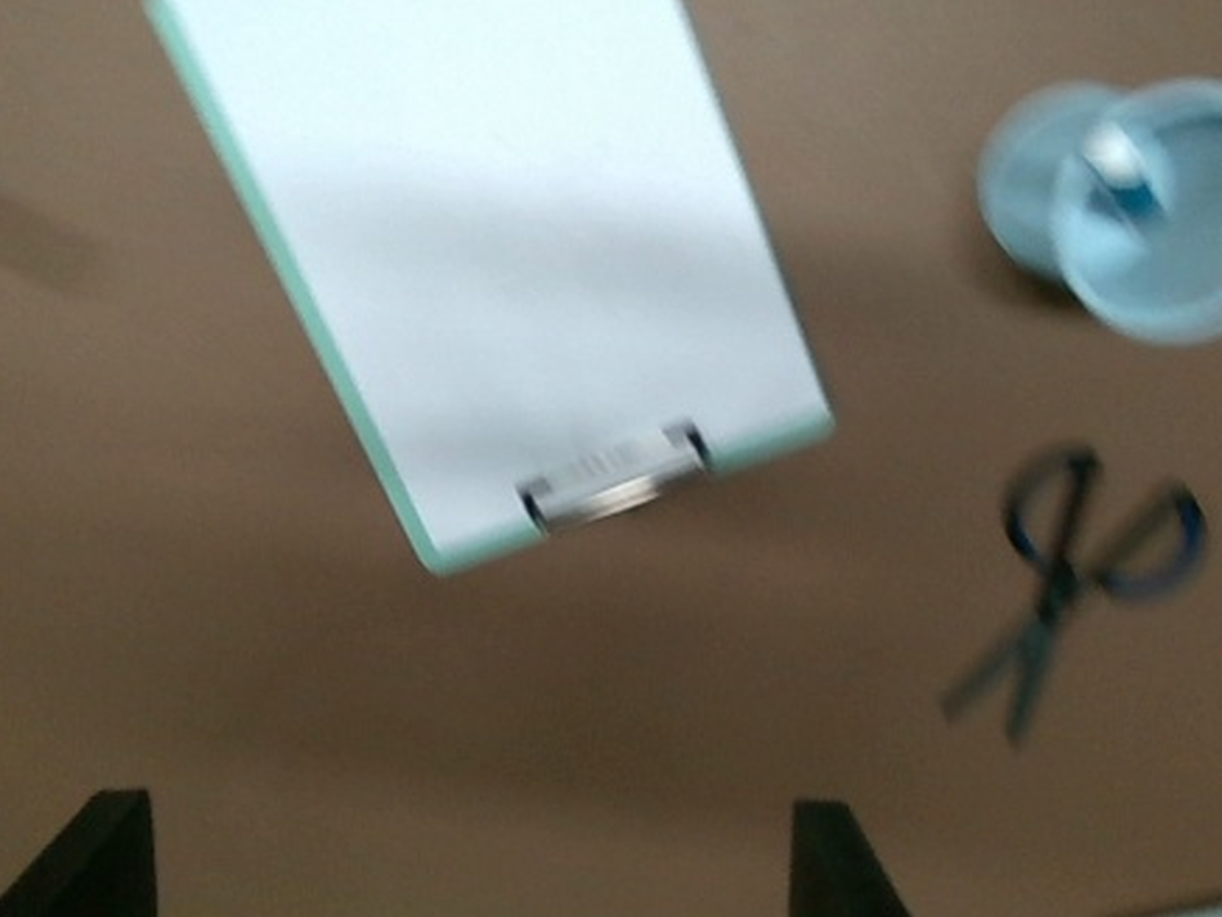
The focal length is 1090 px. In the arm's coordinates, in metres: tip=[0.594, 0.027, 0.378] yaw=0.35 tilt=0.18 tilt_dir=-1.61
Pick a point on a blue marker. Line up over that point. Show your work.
Blue marker: at (1111, 172)
Spot straight below the gripper: (575, 340)
Offset right in the image ≈ 0.196 m
Offset up in the image ≈ 0.084 m
Image right, in the arm's axes = (cos(yaw), sin(yaw)) = (cos(0.35), sin(0.35)) = (0.939, 0.343)
Image up, in the arm's axes = (-sin(yaw), cos(yaw)) = (-0.343, 0.939)
Move = offset right × image right + offset up × image up = 0.196 × (0.939, 0.343) + 0.084 × (-0.343, 0.939) = (0.155, 0.146) m
Target = tip + move = (0.594, 0.027) + (0.155, 0.146) = (0.749, 0.173) m
Length of the move = √(0.155² + 0.146²) = 0.213 m
Lined up to begin with (within 0.02 m)? 0.213 ≥ 0.02, so no
